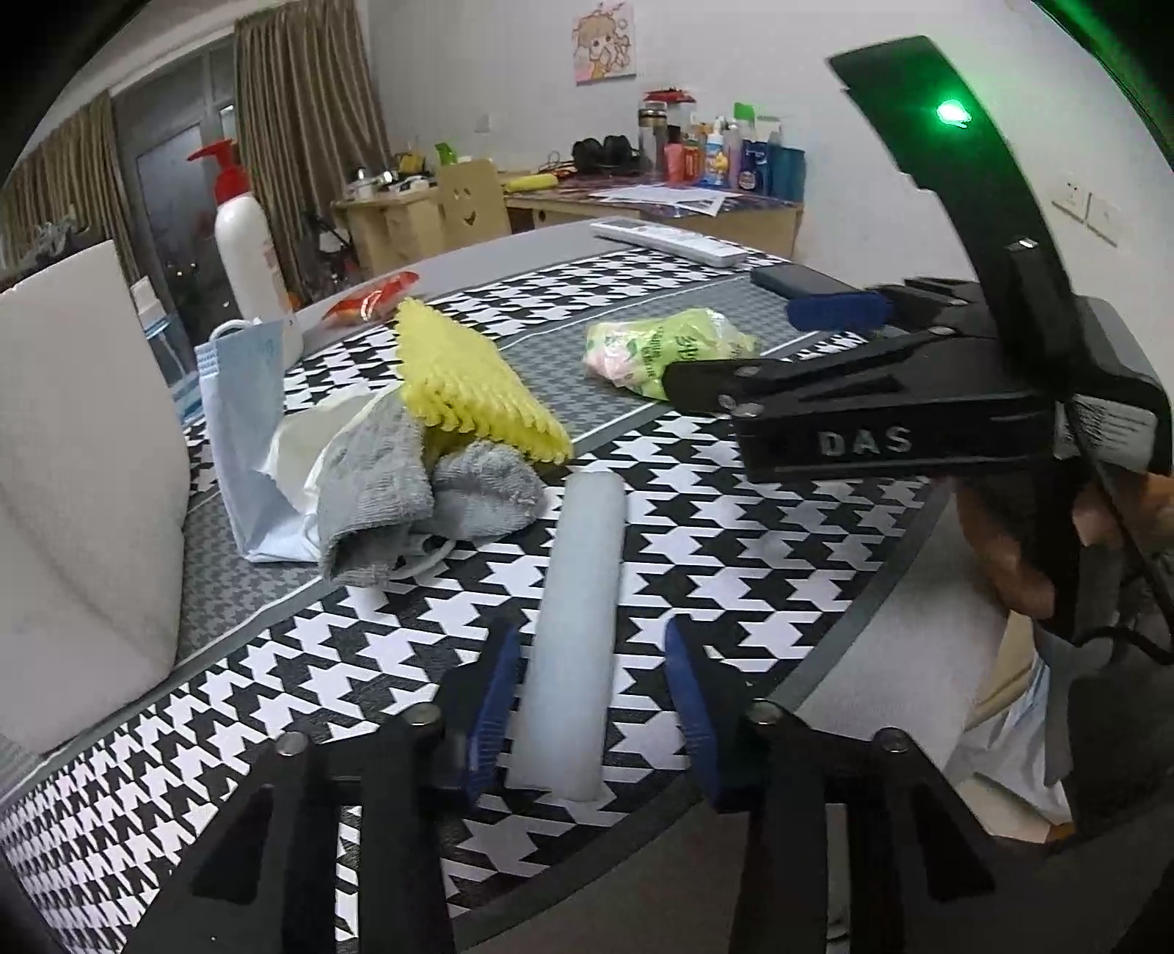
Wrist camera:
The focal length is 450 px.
**Which is further off, the grey cloth seen at [486, 492] or the pale foam tube seen at [556, 753]?**
grey cloth

**The pale foam tube seen at [556, 753]: how wide? I need it in cm. Digits only.**
2.2

